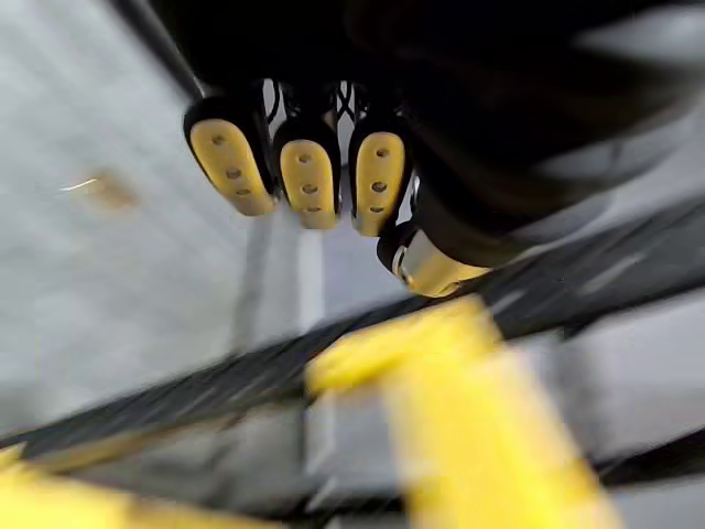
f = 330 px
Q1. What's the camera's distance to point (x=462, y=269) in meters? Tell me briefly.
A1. 0.090 meters or so.

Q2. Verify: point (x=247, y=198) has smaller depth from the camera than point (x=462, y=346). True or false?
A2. True.

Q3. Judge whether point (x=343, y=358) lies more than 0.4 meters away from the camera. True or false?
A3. False.

